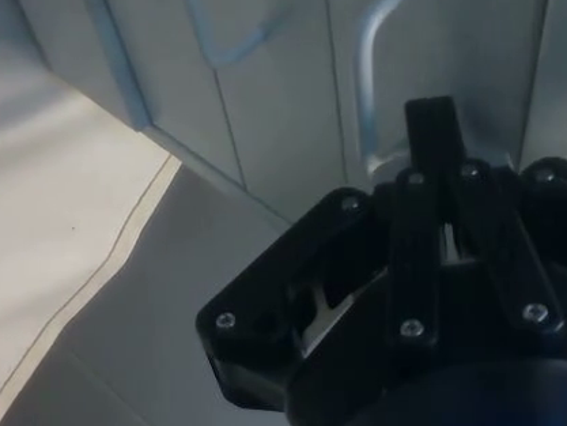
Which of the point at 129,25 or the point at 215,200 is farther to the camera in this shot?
the point at 215,200

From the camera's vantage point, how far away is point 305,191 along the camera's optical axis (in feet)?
1.217

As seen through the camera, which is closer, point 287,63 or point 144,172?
point 287,63

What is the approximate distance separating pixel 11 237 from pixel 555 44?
443mm

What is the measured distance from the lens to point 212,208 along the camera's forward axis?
1330 millimetres

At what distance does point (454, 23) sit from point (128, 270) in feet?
3.982

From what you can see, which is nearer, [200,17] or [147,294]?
[200,17]

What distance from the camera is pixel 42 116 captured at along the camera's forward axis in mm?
535

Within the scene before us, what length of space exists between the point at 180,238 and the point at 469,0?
1.160 meters

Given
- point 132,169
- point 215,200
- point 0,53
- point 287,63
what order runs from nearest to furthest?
point 287,63
point 0,53
point 132,169
point 215,200

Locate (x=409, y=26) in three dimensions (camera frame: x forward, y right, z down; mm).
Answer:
(242, 37, -54)

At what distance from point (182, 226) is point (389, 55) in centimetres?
111.6

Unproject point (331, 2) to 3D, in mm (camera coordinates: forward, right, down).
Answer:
(264, 15, -66)

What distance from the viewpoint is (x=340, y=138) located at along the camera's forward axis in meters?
0.316

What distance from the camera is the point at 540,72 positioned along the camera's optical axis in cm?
21.4

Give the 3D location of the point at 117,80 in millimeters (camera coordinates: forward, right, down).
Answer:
(432, -84, -67)

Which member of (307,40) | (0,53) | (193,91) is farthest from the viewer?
(0,53)

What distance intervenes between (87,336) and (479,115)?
1.247 meters

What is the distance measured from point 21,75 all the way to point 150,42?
148 mm

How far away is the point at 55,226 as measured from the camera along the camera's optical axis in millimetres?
591

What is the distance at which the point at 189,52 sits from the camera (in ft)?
1.210

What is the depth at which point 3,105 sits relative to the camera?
1.671 ft

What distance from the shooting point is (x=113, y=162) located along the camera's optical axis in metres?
0.602
